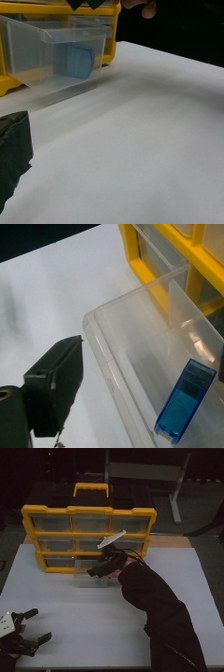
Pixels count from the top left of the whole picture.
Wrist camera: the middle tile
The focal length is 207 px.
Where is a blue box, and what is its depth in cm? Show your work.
Position in the image: (185, 400)
Edge pixels: (166, 435), (203, 364)
Apparent size = √((203 − 166)² + (435 − 364)²) = 80 px
Actual size ≈ 5.5 cm
Distance = focal length × actual size ÷ apparent size = 207 × 5.5 ÷ 80 = 14.2 cm
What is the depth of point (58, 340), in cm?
27.1
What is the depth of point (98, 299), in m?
0.295
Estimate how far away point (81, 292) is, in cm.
30.7
